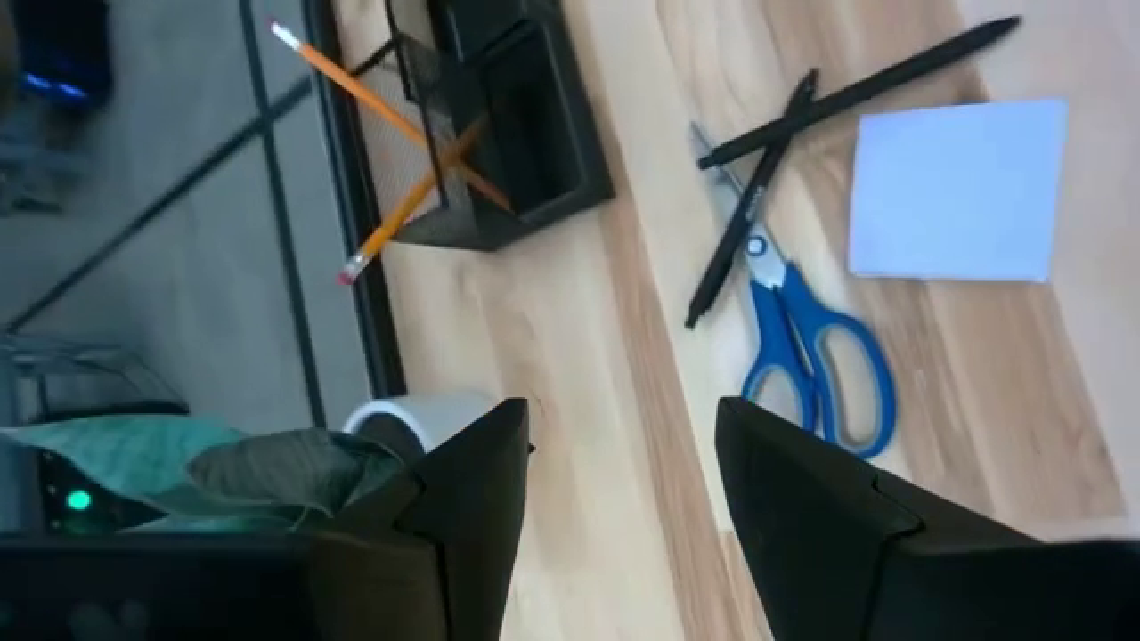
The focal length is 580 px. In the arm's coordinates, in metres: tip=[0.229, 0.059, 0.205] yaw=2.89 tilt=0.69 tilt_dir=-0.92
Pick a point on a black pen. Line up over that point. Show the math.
Black pen: at (738, 228)
Where the gripper would land: (826, 384)
Gap right in the picture ≈ -0.038 m
Gap up in the picture ≈ 0.081 m
Picture right, in the arm's axes = (cos(yaw), sin(yaw)) = (cos(2.89), sin(2.89)) = (-0.969, 0.249)
Picture up, in the arm's axes = (-sin(yaw), cos(yaw)) = (-0.249, -0.969)
Move = gap right × picture right + gap up × picture up = -0.038 × (-0.969, 0.249) + 0.081 × (-0.249, -0.969) = (0.017, -0.088) m
New position = tip + move = (0.229, 0.059) + (0.017, -0.088) = (0.246, -0.029) m
Length of the move = √(0.017² + (-0.088)²) = 0.090 m
Lined up before moving (within 0.02 m)? 0.090 ≥ 0.02, so no
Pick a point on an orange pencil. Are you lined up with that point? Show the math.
Orange pencil: at (358, 89)
Where the gripper would land: (826, 384)
Gap right in the picture ≈ -0.227 m
Gap up in the picture ≈ 0.168 m
Picture right, in the arm's axes = (cos(yaw), sin(yaw)) = (cos(2.89), sin(2.89)) = (-0.969, 0.249)
Picture up, in the arm's axes = (-sin(yaw), cos(yaw)) = (-0.249, -0.969)
Move = gap right × picture right + gap up × picture up = -0.227 × (-0.969, 0.249) + 0.168 × (-0.249, -0.969) = (0.178, -0.219) m
New position = tip + move = (0.229, 0.059) + (0.178, -0.219) = (0.407, -0.160) m
Length of the move = √(0.178² + (-0.219)²) = 0.282 m
Lined up (within 0.02 m)? 0.282 ≥ 0.02, so no
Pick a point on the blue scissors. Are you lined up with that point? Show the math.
Blue scissors: at (797, 321)
Where the gripper would land: (826, 384)
Gap right in the picture ≈ -0.012 m
Gap up in the picture ≈ 0.032 m
Picture right, in the arm's axes = (cos(yaw), sin(yaw)) = (cos(2.89), sin(2.89)) = (-0.969, 0.249)
Picture up, in the arm's axes = (-sin(yaw), cos(yaw)) = (-0.249, -0.969)
Move = gap right × picture right + gap up × picture up = -0.012 × (-0.969, 0.249) + 0.032 × (-0.249, -0.969) = (0.004, -0.034) m
New position = tip + move = (0.229, 0.059) + (0.004, -0.034) = (0.233, 0.025) m
Length of the move = √(0.004² + (-0.034)²) = 0.034 m
Lined up (within 0.02 m)? 0.034 ≥ 0.02, so no
